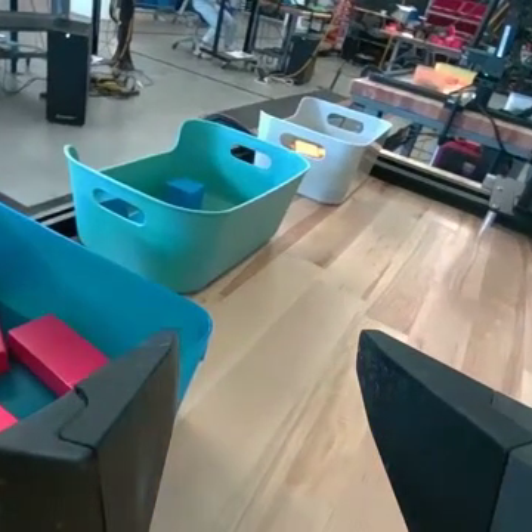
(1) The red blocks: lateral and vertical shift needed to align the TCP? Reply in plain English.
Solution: 10.6 centimeters left and 7.9 centimeters down.
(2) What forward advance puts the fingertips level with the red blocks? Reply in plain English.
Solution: Close to 13.5 centimeters.
